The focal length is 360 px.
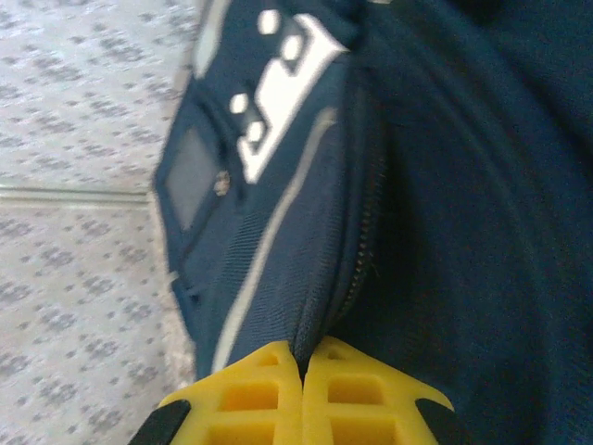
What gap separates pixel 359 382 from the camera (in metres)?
0.07

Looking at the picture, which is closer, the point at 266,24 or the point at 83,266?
the point at 266,24

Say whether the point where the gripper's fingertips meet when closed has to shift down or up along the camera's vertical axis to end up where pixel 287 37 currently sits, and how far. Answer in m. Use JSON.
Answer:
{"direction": "up", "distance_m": 0.146}

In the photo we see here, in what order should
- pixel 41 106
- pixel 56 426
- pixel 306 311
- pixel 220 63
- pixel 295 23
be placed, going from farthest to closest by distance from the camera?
pixel 56 426 > pixel 41 106 > pixel 220 63 > pixel 295 23 > pixel 306 311

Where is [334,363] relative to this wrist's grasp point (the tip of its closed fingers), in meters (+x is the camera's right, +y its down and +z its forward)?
(0.007, -0.005, -0.016)

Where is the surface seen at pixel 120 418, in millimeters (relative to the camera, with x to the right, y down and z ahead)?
(-302, 334, 611)

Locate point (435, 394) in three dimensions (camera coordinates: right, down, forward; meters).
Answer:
(0.025, 0.031, 0.064)

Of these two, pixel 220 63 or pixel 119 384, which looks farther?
pixel 119 384

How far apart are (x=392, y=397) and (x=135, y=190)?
0.79 metres

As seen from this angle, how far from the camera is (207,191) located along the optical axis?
0.31 metres

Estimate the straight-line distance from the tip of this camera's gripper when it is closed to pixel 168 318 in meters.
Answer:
0.59

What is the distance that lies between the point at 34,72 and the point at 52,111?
75mm

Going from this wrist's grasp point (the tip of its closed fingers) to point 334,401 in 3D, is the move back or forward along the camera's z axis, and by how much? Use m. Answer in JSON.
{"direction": "back", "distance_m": 0.023}

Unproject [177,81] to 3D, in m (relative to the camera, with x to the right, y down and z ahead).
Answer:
(-0.171, -0.201, 0.511)

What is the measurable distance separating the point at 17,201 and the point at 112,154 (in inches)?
7.97

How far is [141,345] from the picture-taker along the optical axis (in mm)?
673

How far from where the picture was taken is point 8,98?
0.48 metres

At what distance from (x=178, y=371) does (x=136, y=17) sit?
0.50 meters

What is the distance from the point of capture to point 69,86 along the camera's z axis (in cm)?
47.8

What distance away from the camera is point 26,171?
628 millimetres

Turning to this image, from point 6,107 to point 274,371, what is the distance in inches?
23.59

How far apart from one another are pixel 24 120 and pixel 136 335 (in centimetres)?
40.2

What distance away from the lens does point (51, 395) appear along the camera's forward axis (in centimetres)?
57.7

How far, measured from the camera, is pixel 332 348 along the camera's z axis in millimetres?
85

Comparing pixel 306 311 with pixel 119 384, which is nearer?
pixel 306 311

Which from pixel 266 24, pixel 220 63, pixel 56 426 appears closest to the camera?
pixel 266 24

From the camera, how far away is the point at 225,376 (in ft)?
0.24
